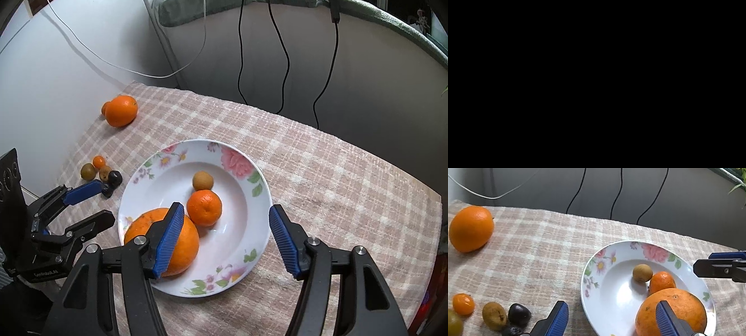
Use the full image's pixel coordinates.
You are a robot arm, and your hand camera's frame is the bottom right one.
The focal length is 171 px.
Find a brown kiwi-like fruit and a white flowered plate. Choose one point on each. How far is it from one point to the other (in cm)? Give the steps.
Brown kiwi-like fruit: at (642, 272), depth ≈ 21.9 cm
White flowered plate: at (610, 249), depth ≈ 22.3 cm
Difference in the image plane ≈ 5.2 cm
Depth difference = 22.3 - 21.9 = 0.4 cm
Total distance = sqrt(difference in the image plane^2 + depth difference^2) = sqrt(5.2^2 + 0.4^2) = 5.2 cm
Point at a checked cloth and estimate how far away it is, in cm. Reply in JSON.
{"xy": [538, 247], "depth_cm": 23.3}
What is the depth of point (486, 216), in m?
0.187
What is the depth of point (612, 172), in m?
0.389
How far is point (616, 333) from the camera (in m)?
0.155
